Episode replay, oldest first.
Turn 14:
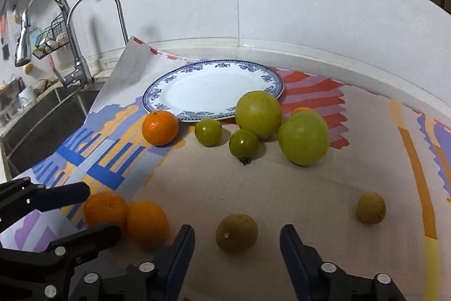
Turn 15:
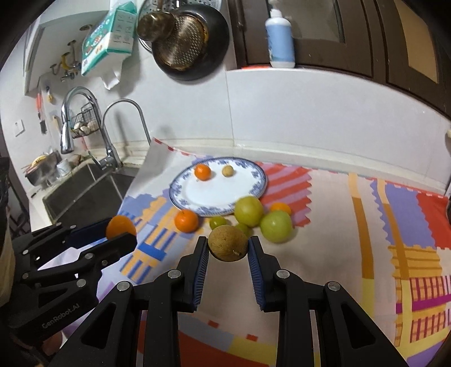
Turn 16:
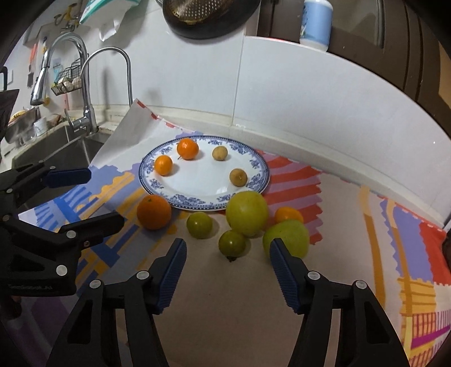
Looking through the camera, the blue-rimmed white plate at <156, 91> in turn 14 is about 282 millimeters away.
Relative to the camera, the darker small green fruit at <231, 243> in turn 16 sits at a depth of 165 millimeters.
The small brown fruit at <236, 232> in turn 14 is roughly 27 millimeters across.
